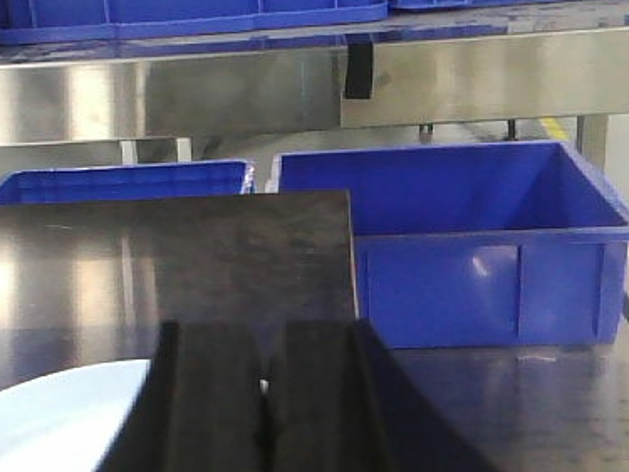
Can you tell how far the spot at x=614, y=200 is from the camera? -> About 1.180 meters
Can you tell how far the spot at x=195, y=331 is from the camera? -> About 0.114 meters
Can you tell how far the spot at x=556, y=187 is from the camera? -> About 1.333 meters
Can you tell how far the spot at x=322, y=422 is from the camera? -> About 0.098 meters
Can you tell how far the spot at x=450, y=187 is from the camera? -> About 1.331 meters
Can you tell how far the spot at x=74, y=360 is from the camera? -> About 0.430 meters
